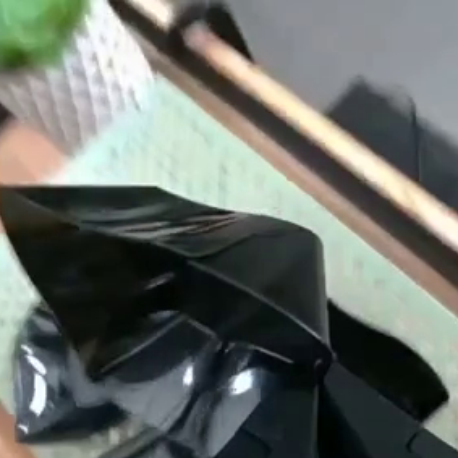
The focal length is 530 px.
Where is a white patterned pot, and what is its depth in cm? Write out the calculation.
Location: (68, 96)
Edge pixels: (15, 116), (136, 44)
Apparent size = √((136 − 15)² + (116 − 44)²) = 141 px
Real size ≈ 12.5 cm
Distance from the camera = focal length × real size ÷ apparent size = 530 × 12.5 ÷ 141 = 47.0 cm
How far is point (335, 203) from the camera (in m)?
0.442
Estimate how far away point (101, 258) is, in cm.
12.2
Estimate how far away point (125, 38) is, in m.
0.464
